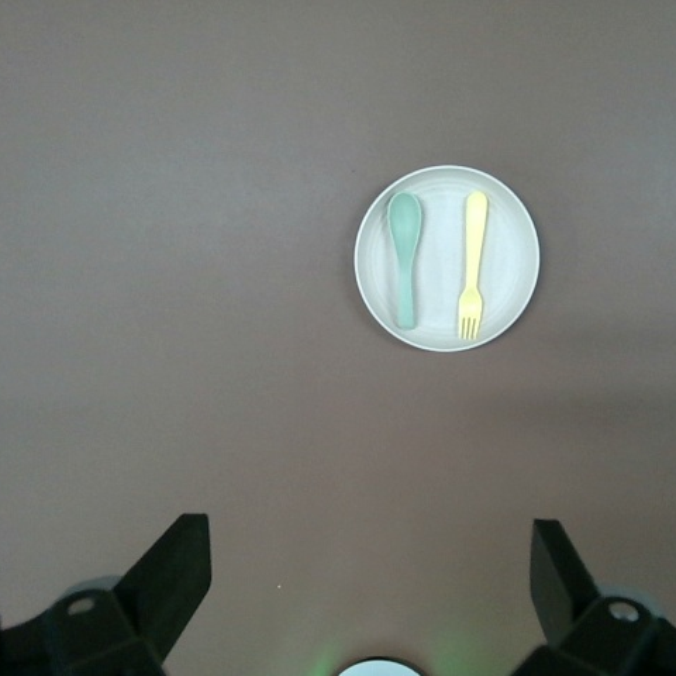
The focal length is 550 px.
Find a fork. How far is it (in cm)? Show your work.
Pixel: (478, 204)
Endpoints: (468, 340), (475, 192)
Size in the image = √((475 - 468)² + (340 - 192)²) = 148 px
Actual size ≈ 16.2 cm
Depth = focal length × actual size / size in the image = 550 × 16.2 / 148 = 60.2 cm
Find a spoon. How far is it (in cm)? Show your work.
Pixel: (406, 217)
Endpoints: (405, 193), (405, 328)
Size in the image = 328 - 193 = 135 px
Actual size ≈ 14.8 cm
Depth = focal length × actual size / size in the image = 550 × 14.8 / 135 = 60.3 cm
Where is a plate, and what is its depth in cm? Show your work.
Pixel: (509, 268)
Endpoints: (447, 166), (447, 351)
Size in the image = 351 - 166 = 185 px
Actual size ≈ 20.2 cm
Depth = focal length × actual size / size in the image = 550 × 20.2 / 185 = 60.1 cm
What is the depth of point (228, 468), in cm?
65.0
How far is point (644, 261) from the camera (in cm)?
60.5
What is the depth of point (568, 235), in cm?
60.3
